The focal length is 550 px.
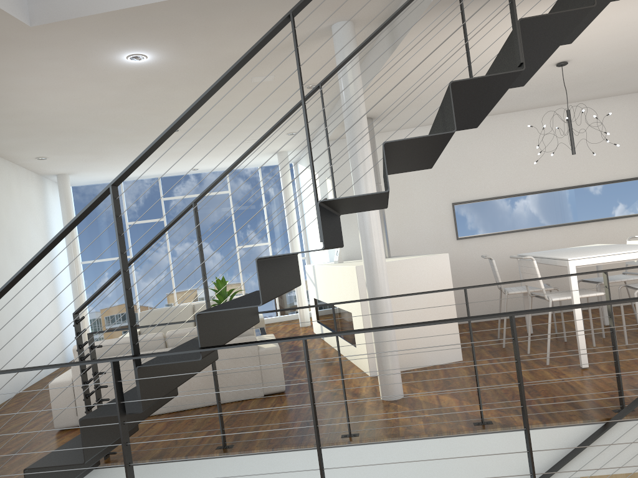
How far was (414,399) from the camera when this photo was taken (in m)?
3.42

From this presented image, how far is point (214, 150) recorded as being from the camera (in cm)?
687

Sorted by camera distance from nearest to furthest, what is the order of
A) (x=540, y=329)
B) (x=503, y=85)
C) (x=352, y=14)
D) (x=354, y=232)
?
(x=503, y=85), (x=352, y=14), (x=540, y=329), (x=354, y=232)

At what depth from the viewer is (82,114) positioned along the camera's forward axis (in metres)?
4.66

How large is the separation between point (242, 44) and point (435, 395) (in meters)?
2.58

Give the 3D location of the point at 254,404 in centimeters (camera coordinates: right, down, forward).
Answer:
(-45, 104, 382)

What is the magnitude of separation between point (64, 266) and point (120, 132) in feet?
9.40

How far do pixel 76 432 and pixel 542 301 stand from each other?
4655mm

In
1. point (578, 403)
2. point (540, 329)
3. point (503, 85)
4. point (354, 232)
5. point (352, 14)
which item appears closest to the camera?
point (503, 85)

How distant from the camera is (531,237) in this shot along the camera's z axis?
593 cm

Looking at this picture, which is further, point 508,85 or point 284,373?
point 284,373

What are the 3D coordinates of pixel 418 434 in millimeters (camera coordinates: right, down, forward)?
(509, 921, 2812)

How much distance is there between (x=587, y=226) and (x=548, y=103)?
136cm

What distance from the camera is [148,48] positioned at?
349 cm

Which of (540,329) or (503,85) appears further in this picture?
(540,329)

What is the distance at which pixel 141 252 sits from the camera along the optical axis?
290cm

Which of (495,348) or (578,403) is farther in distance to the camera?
(495,348)

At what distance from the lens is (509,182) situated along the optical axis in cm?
595

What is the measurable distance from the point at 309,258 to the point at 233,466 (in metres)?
5.69

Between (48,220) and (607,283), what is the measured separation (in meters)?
6.55

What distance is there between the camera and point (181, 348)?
7.50ft

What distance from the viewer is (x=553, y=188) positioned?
5.89 meters

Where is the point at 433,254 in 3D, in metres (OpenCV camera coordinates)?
(0.91, 0.01, 4.39)
